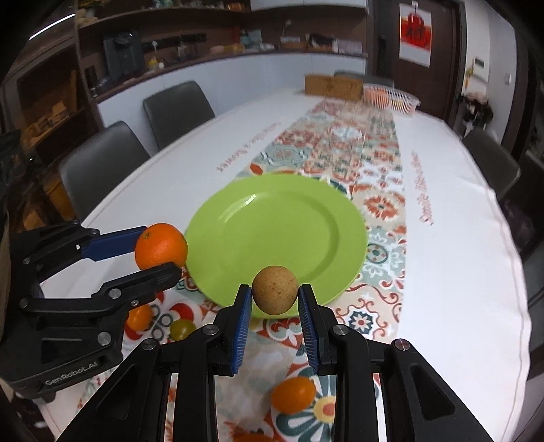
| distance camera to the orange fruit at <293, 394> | 12.6 centimeters. |
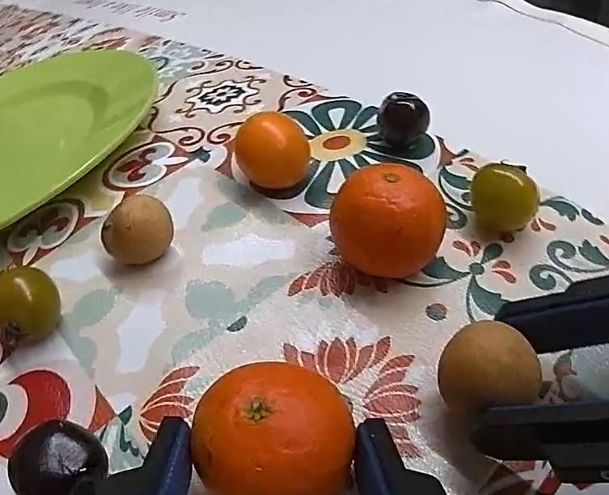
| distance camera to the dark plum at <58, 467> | 10.9 centimeters. |
